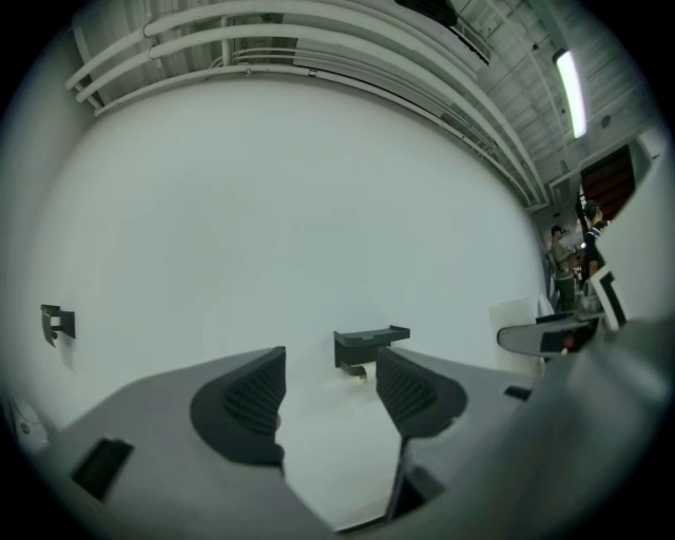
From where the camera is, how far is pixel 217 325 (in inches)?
12.30

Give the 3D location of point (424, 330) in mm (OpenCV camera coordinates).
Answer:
(284, 199, 463)

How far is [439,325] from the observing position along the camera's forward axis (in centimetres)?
48.5

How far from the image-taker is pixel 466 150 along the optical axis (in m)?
1.102

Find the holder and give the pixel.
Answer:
(369,345)

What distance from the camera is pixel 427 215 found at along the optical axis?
22.58 inches

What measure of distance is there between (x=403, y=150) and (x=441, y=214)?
40.6cm

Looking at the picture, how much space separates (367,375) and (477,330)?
61.8cm

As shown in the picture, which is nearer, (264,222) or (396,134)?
(264,222)

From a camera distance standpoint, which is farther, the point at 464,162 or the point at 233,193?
the point at 464,162

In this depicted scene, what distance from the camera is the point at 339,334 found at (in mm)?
359

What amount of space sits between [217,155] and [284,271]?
485 mm

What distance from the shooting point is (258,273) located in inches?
14.31

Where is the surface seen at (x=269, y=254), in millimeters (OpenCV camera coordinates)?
(-169, -38, 379)

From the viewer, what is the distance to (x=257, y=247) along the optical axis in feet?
1.233

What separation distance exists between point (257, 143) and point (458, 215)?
952mm

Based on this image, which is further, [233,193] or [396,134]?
[396,134]

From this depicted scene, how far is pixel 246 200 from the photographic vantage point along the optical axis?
395mm
